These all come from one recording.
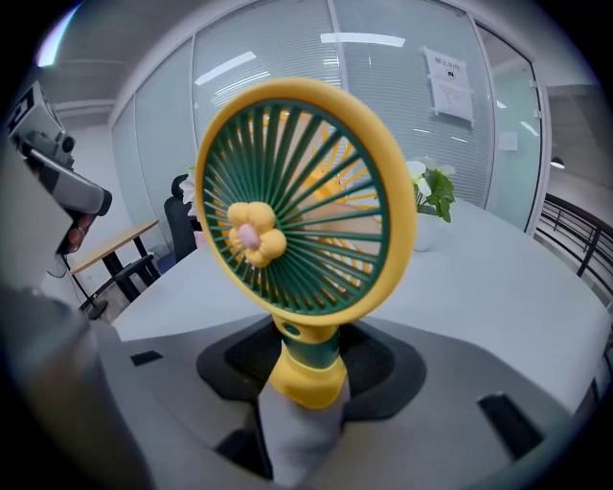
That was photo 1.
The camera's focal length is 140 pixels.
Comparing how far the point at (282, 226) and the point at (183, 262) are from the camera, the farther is the point at (183, 262).
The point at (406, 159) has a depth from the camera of 26.7 inches.
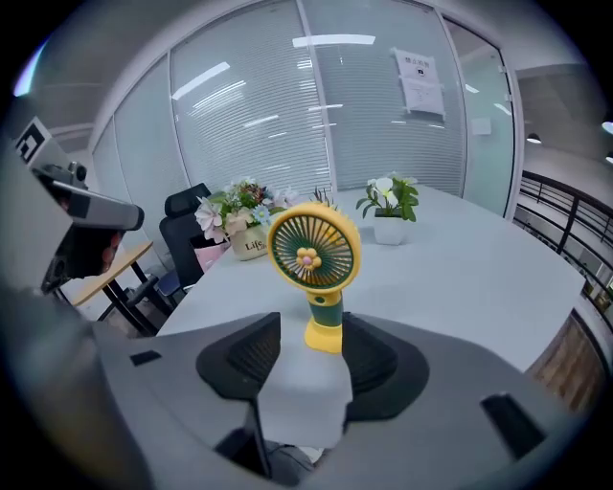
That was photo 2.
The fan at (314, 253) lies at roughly 4.1 inches from the camera.
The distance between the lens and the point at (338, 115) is 26.7 inches.
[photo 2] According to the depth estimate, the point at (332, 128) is 28.4 inches from the camera.
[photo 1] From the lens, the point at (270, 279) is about 2.8 inches away.
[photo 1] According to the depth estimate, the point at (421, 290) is 5.6 inches from the camera.
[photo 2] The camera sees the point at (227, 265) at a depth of 13.6 inches.
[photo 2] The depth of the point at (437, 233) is 11.7 inches.
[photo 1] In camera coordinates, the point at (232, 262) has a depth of 3.0 inches.
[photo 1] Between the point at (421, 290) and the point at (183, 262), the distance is 16.4 inches.
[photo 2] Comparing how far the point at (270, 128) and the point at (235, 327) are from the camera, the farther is the point at (270, 128).
